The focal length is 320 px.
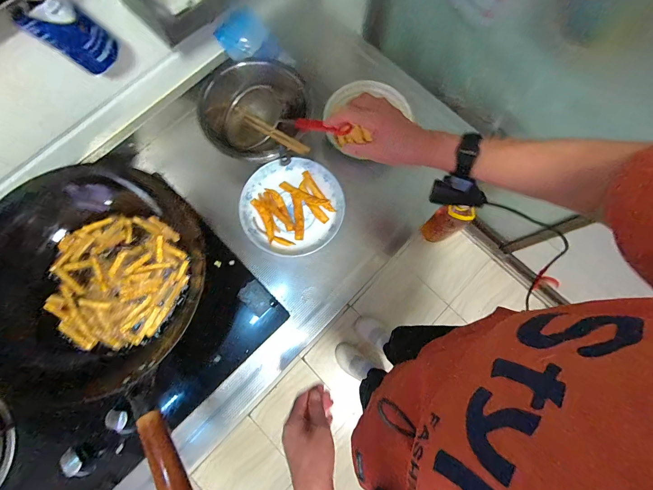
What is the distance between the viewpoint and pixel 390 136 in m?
0.433

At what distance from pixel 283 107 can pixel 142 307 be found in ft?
1.559

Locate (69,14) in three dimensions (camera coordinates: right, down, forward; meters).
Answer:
(-0.311, -0.279, 0.382)

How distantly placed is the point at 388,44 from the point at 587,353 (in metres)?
0.978

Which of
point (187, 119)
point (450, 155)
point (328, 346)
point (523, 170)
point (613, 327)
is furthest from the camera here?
point (328, 346)

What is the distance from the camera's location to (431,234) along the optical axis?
1.378m

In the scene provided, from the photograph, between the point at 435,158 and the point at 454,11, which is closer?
the point at 435,158

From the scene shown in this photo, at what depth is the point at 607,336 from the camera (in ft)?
0.733

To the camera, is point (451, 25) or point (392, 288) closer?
point (451, 25)

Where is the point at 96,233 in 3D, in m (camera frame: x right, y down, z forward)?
(-0.382, -0.019, 0.523)

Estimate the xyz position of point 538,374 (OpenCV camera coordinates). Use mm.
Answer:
(158, 97, 235)

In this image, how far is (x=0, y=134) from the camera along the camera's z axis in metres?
0.511

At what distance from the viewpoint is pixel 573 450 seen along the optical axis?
0.588 feet

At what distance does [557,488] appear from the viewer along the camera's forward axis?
17.3 centimetres

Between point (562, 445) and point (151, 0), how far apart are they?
69.1 centimetres

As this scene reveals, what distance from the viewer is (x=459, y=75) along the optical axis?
92.8cm

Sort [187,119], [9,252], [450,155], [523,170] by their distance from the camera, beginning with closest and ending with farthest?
1. [523,170]
2. [450,155]
3. [9,252]
4. [187,119]

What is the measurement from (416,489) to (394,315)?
1.121 metres

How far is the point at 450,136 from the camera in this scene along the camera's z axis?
1.405 feet

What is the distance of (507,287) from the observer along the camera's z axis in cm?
136.5

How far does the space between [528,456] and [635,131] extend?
98.5 centimetres

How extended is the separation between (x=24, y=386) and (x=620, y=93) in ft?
4.605

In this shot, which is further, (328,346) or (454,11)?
(328,346)
